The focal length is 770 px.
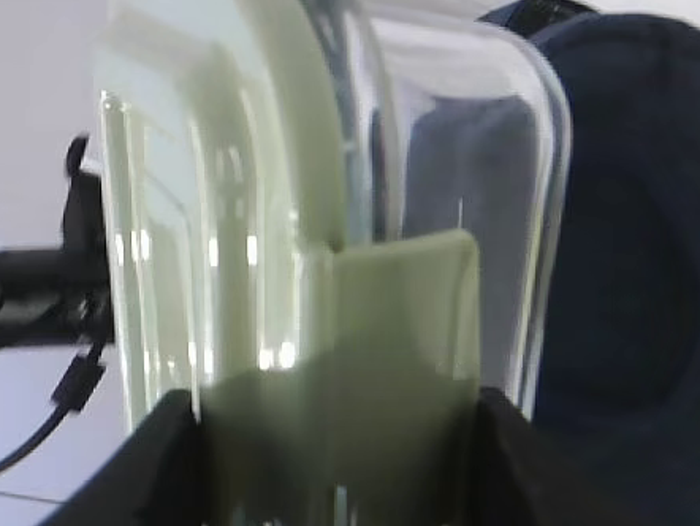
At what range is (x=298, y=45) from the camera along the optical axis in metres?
0.083

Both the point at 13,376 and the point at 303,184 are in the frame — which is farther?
the point at 13,376

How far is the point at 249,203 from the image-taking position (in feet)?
0.286

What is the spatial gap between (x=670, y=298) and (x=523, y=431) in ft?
0.823

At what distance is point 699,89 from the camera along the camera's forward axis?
35.3 cm

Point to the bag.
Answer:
[653, 241]

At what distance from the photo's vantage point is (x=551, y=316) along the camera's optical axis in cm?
33.2

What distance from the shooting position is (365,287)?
8.2cm

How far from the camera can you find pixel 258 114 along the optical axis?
0.281 feet

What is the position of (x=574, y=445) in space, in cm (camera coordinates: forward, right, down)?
(33.2, 9.5, 7.8)

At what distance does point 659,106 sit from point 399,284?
0.989ft

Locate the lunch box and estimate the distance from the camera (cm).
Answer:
(303, 241), 8.1 cm

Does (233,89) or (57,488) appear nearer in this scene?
(233,89)

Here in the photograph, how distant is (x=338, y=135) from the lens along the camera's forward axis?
8.3 centimetres

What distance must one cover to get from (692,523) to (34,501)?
2.743 ft

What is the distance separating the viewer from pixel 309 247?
8.0 centimetres

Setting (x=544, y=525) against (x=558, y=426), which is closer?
(x=544, y=525)

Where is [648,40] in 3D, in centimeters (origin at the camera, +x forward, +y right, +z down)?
(35.7, 13.5, -10.0)
